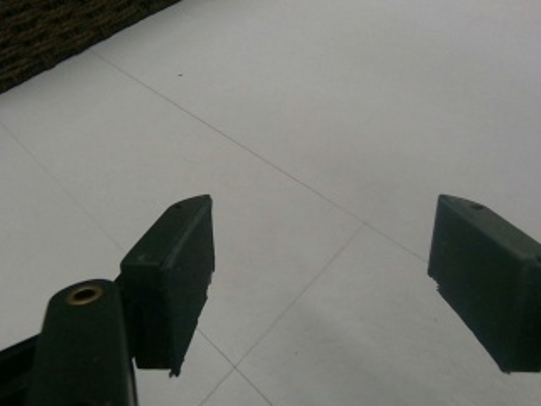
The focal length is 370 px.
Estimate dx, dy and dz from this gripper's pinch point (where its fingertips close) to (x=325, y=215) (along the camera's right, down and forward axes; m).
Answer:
(0.014, 0.000, 0.081)

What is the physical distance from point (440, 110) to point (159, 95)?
19.6 cm

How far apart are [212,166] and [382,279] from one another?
11.8 cm

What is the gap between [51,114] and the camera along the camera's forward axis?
0.904 ft

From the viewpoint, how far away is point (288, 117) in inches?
9.52

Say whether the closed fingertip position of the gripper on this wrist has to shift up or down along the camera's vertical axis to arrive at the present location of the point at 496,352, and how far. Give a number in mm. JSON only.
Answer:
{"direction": "down", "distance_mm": 25}

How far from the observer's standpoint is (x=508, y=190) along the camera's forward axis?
187 mm

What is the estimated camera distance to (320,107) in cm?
24.4

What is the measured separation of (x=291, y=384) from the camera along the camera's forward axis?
0.147 meters

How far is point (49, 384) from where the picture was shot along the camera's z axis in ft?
0.163

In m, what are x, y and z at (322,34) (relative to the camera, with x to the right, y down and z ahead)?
(0.042, -0.137, 0.296)

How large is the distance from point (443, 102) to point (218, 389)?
21.2 centimetres

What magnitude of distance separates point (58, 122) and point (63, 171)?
0.173 feet

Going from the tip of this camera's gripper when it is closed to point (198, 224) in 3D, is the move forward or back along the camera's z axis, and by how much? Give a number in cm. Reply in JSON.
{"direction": "back", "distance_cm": 2.2}

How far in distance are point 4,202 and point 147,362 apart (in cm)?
20.7

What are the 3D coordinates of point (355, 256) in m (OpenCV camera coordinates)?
(0.042, 0.026, 0.177)

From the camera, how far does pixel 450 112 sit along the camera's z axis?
0.227m

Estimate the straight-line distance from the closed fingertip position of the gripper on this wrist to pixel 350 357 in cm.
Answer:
7.2

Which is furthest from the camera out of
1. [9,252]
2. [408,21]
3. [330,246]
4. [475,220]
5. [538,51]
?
[408,21]

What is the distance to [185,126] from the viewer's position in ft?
0.819

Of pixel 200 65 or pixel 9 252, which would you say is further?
pixel 200 65

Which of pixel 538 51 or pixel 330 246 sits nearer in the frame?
pixel 330 246

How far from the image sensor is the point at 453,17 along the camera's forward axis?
289 millimetres

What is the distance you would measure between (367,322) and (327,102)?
14.9 centimetres

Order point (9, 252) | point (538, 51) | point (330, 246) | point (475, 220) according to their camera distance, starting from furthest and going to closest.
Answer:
point (538, 51)
point (9, 252)
point (330, 246)
point (475, 220)

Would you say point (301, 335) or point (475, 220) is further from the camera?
point (301, 335)

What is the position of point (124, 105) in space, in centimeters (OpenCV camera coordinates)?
(-10.5, -7.0, 27.1)
